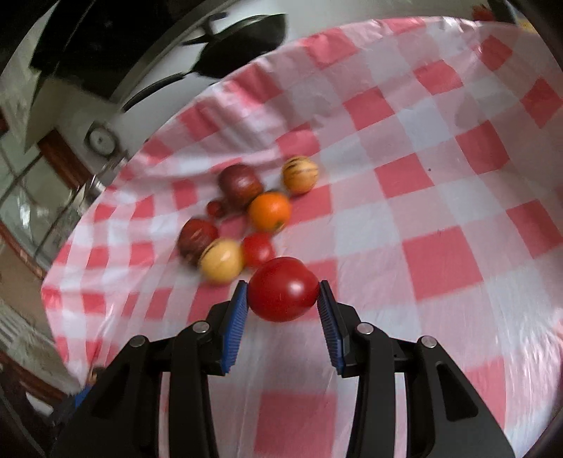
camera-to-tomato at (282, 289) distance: 10.8 centimetres
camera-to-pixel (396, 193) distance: 19.5 centimetres
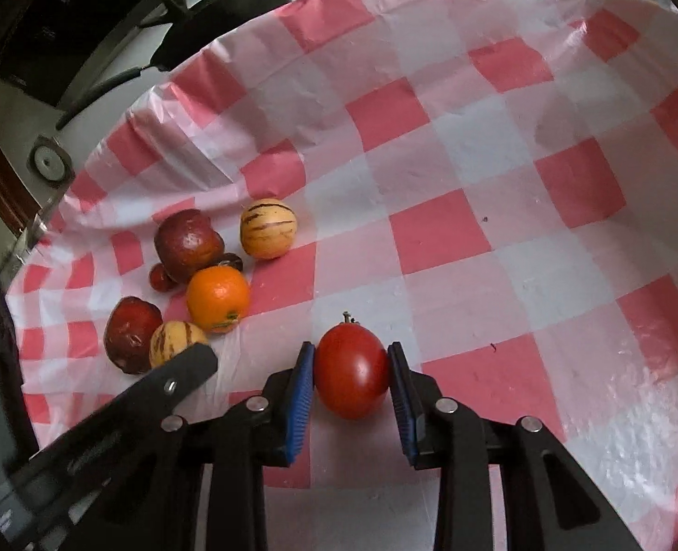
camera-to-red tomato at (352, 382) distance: 10.2 centimetres
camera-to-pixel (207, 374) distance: 12.3 centimetres
